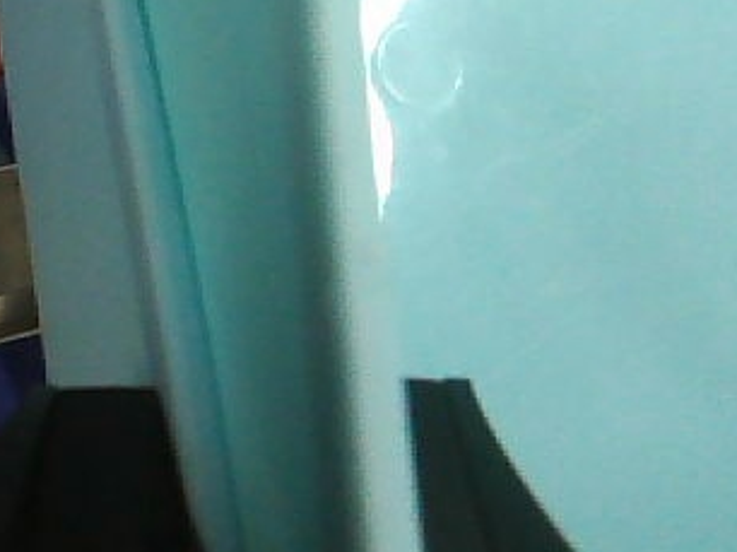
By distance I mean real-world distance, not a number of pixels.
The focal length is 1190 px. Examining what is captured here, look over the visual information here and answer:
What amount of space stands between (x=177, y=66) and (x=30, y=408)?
32mm

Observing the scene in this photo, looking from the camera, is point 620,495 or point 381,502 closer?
point 381,502

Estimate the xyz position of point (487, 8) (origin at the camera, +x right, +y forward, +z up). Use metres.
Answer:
(0.019, 0.190, 0.043)

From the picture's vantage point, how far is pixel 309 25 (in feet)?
0.26

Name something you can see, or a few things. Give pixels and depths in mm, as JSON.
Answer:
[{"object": "pale teal panel", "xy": [644, 68], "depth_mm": 209}]

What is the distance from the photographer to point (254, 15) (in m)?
0.09

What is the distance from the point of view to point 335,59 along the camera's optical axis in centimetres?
7.9

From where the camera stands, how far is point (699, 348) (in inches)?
8.41

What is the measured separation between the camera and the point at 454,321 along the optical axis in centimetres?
19.0

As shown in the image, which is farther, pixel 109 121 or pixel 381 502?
pixel 109 121

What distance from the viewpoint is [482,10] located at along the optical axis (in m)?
0.19

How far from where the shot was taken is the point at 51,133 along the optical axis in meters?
0.17

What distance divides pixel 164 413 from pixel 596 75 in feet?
0.41

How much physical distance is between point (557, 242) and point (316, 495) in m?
0.12

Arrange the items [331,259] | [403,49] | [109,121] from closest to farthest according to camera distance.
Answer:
1. [331,259]
2. [109,121]
3. [403,49]

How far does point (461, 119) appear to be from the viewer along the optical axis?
0.19m

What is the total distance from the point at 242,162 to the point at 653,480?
0.14 meters

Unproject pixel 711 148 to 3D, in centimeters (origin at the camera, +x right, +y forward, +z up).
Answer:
(6.0, 21.8, 2.3)
